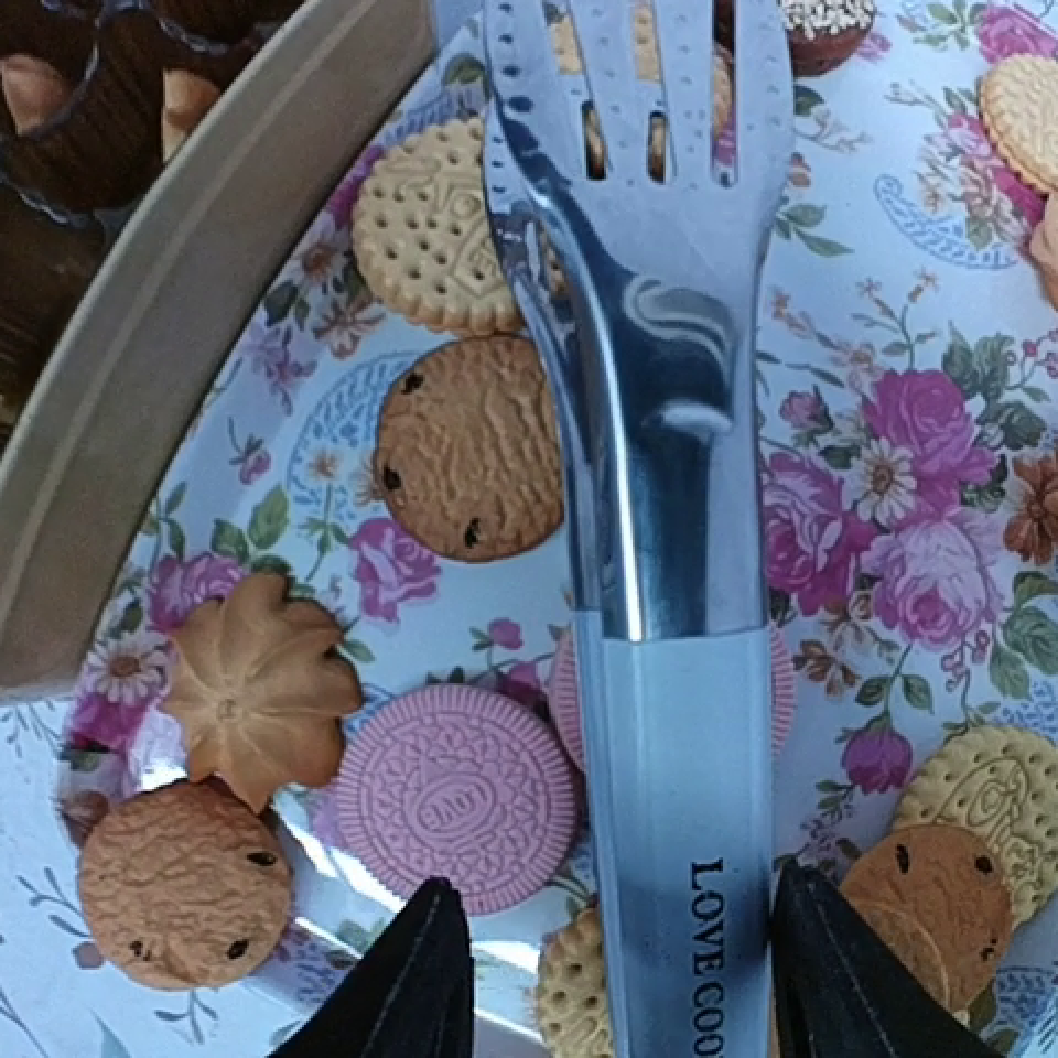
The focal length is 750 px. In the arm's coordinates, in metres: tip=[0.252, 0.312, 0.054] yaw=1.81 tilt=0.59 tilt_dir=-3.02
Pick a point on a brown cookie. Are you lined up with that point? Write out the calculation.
Brown cookie: pixel (184, 876)
Spot straight below the gripper: (620, 908)
Offset right in the picture ~ -0.079 m
Offset up in the picture ~ -0.008 m (measured in the arm's xy plane; from this camera angle, the point appears above the landing spot)
Picture right, in the arm's axes = (cos(yaw), sin(yaw)) = (cos(1.81), sin(1.81)) = (-0.237, 0.972)
Picture up, in the arm's axes = (-sin(yaw), cos(yaw)) = (-0.972, -0.237)
Move = offset right * picture right + offset up * picture up = -0.079 * (-0.237, 0.972) + (-0.008) * (-0.972, -0.237) = (0.026, -0.075) m
Goal = tip + move = (0.252, 0.312) + (0.026, -0.075) = (0.278, 0.237) m
Length of the move = sqrt(0.026**2 + (-0.075)**2) = 0.079 m
Lined up (within 0.02 m)? 0.079 >= 0.02, so no
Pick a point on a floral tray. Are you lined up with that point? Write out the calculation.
Floral tray: pixel (924, 373)
Spot straight below the gripper: (620, 908)
Offset right in the picture ~ 0.071 m
Offset up in the picture ~ 0.090 m
Picture right, in the arm's axes = (cos(yaw), sin(yaw)) = (cos(1.81), sin(1.81)) = (-0.237, 0.972)
Picture up, in the arm's axes = (-sin(yaw), cos(yaw)) = (-0.972, -0.237)
Move = offset right * picture right + offset up * picture up = 0.071 * (-0.237, 0.972) + 0.090 * (-0.972, -0.237) = (-0.104, 0.048) m
Goal = tip + move = (0.252, 0.312) + (-0.104, 0.048) = (0.148, 0.360) m
Length of the move = sqrt((-0.104)**2 + 0.048**2) = 0.115 m
Lined up (within 0.02 m)? 0.115 >= 0.02, so no
